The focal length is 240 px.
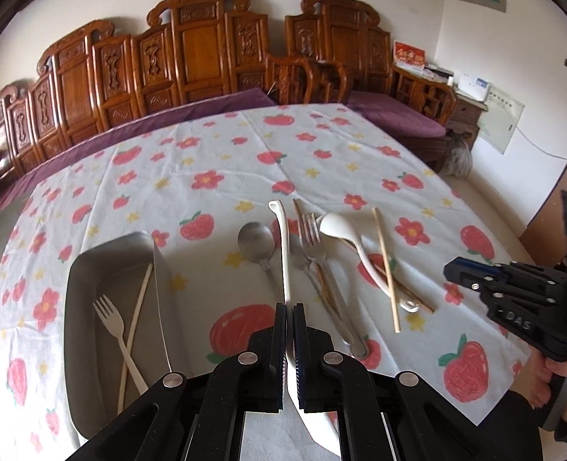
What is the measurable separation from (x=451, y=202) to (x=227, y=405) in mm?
479

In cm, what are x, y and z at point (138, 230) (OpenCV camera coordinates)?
(-21.3, -0.4, 31.1)

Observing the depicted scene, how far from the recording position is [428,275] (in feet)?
0.88

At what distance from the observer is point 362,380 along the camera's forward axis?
0.194 ft

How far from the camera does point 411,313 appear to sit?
0.23m

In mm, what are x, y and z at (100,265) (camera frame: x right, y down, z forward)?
(-226, 37, 233)

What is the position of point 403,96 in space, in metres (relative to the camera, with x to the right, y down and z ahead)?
(0.730, -0.850, 1.200)

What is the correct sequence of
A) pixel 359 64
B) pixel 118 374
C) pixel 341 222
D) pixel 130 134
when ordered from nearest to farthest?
pixel 118 374 < pixel 341 222 < pixel 130 134 < pixel 359 64

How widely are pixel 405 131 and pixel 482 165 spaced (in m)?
1.00

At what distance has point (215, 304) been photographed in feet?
0.79

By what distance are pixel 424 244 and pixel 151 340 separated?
36.6cm

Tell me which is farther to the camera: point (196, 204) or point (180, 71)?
point (180, 71)

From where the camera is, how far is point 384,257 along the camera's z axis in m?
0.28

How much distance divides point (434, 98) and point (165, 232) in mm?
1411

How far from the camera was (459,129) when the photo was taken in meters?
1.16

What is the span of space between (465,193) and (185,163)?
1.67 metres

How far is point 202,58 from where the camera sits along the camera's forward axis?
94.2cm

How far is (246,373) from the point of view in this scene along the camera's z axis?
2.60 inches

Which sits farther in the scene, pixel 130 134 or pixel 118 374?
pixel 130 134

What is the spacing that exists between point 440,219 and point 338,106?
50.6cm

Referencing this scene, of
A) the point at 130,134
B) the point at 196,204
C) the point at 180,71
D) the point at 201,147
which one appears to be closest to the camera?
the point at 196,204

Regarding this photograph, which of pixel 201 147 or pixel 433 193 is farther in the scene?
pixel 201 147

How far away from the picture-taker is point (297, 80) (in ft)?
2.61
